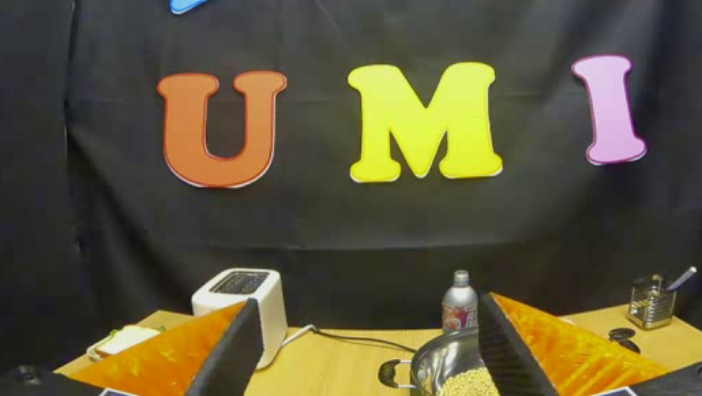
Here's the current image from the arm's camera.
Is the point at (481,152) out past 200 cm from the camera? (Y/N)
N
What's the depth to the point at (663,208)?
84.5 cm
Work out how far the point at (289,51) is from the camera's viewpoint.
94.2 cm
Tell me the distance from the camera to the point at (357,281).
98.0 cm
